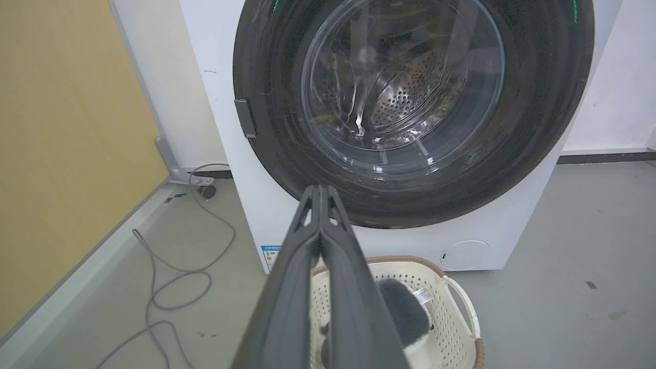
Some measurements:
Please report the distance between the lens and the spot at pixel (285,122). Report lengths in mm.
412 millimeters.
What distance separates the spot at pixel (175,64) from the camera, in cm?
90.0 centimeters.
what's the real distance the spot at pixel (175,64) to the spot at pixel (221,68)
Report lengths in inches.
27.5 inches.
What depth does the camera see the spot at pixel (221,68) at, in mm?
381 millimeters.
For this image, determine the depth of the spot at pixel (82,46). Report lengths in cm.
69.2 centimeters.
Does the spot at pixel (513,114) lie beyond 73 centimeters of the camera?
No.
